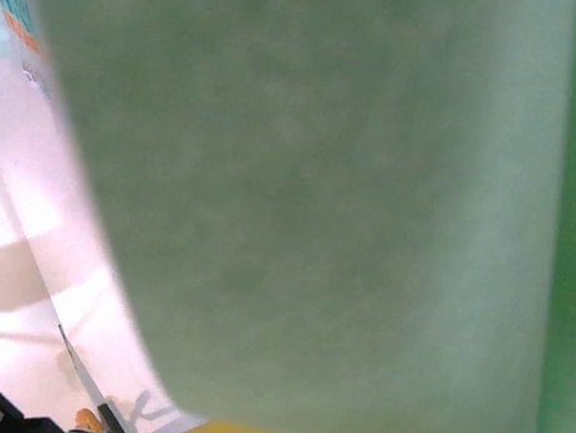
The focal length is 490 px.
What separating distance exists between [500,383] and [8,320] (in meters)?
0.725

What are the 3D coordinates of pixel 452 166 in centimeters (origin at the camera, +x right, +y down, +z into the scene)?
(1.9, -0.6, 5.5)

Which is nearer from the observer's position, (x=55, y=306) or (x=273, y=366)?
(x=273, y=366)

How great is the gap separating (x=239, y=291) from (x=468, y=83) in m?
0.036

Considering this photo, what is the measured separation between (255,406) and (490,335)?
0.033 metres

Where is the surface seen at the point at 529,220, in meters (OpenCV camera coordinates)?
(0.029, 0.001, 0.059)

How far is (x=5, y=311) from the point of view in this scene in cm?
65.1

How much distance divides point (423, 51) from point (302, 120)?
1.5 cm

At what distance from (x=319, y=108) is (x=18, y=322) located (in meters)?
0.729

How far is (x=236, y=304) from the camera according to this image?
62mm

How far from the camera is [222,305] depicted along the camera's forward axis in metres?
0.062

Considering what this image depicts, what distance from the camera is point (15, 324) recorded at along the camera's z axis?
2.170ft

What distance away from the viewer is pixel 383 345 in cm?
6.2

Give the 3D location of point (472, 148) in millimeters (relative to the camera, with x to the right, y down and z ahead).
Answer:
(21, -8, 55)

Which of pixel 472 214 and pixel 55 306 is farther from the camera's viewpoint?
pixel 55 306

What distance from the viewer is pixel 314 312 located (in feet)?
0.201

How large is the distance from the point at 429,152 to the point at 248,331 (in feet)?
0.103

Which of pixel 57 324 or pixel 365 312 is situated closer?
pixel 365 312

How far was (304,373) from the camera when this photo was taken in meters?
0.064

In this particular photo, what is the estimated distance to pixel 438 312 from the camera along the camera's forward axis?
2.38 inches

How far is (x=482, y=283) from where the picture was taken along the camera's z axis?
6.0 cm
